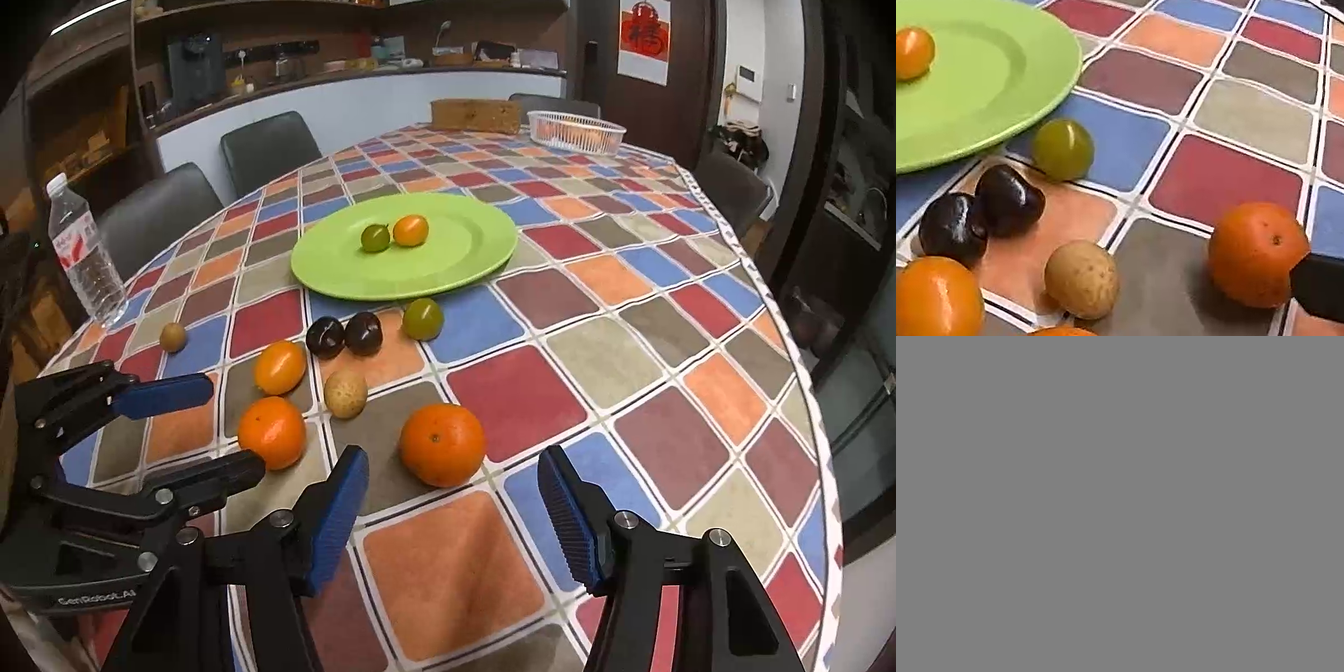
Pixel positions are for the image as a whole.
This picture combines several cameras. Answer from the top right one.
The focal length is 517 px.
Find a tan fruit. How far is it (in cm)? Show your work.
Position in the image: (1081, 280)
Opposite edges: (1043, 282), (1120, 282)
Size in the image = 1120 - 1043 = 77 px
Physical size ≈ 2.7 cm
Distance from the camera = focal length × physical size / size in the image = 517 × 2.7 / 77 = 18.1 cm
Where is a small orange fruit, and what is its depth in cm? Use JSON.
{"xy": [908, 52], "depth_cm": 27.6}
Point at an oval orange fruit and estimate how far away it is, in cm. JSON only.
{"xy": [937, 310], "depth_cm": 15.7}
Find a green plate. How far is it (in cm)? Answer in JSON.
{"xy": [986, 43], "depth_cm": 32.2}
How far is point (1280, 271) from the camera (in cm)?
17.1
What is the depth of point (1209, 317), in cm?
18.8
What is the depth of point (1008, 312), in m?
0.187
